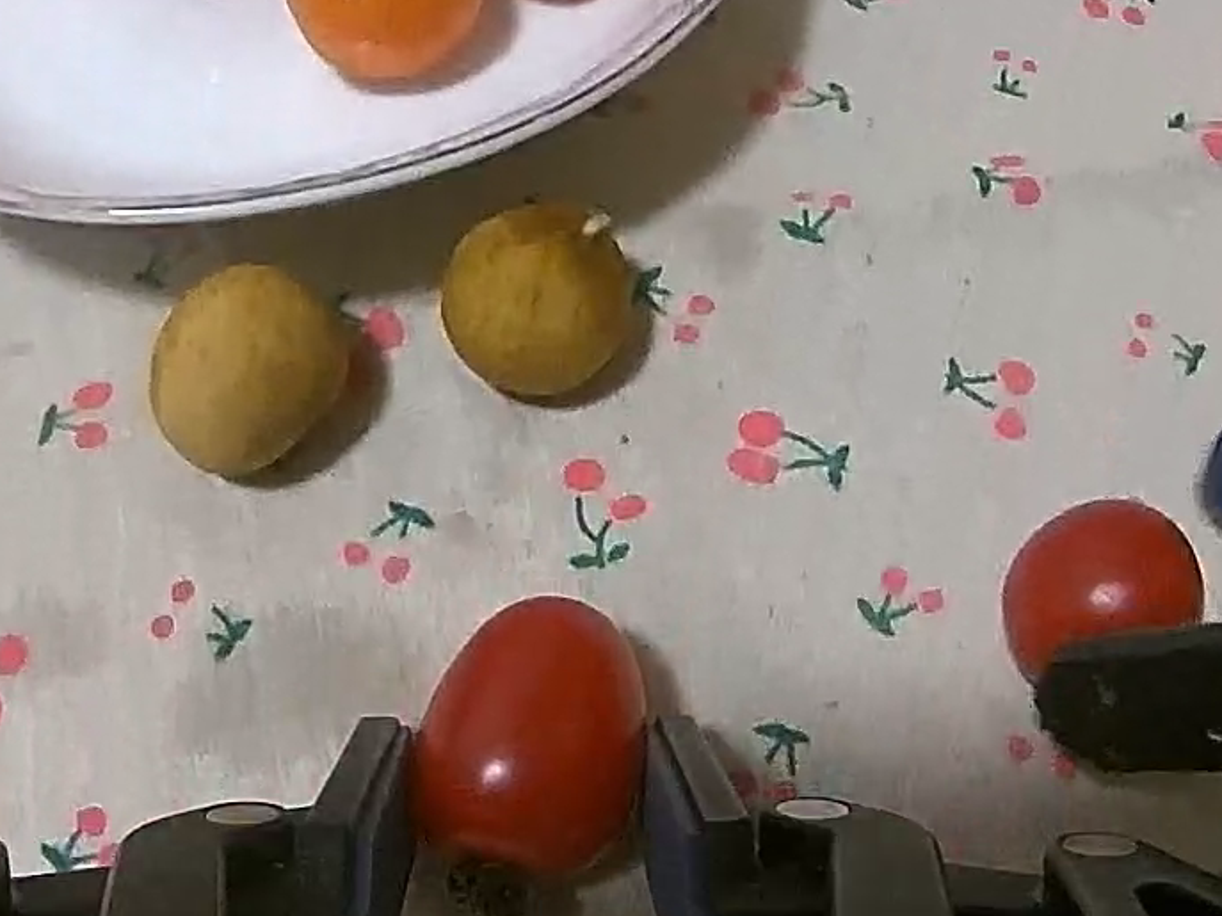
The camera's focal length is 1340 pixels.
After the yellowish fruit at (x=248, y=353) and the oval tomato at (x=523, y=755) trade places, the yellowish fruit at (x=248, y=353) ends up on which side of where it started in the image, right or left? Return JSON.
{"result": "right"}
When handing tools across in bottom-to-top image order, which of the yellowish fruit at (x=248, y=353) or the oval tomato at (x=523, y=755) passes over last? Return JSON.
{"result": "the yellowish fruit"}
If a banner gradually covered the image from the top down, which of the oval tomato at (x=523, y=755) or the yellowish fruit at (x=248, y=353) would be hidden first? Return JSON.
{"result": "the yellowish fruit"}
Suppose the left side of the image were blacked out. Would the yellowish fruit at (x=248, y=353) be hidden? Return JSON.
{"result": "yes"}
